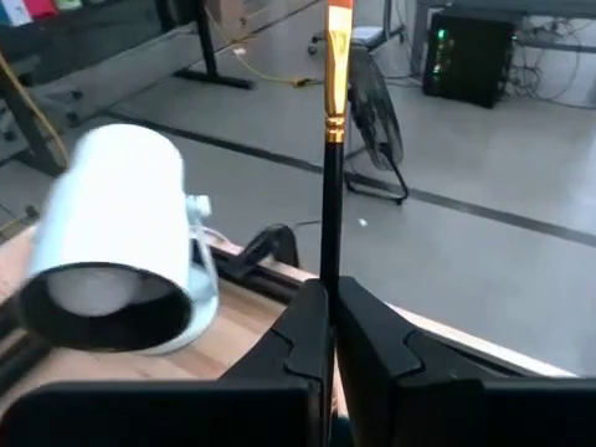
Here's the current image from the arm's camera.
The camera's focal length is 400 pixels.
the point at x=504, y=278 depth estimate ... 1.43 metres
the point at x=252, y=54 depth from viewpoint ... 3.39 metres
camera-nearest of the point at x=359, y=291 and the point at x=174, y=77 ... The point at x=359, y=291
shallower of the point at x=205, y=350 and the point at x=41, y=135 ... The point at x=205, y=350
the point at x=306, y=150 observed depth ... 2.18 metres
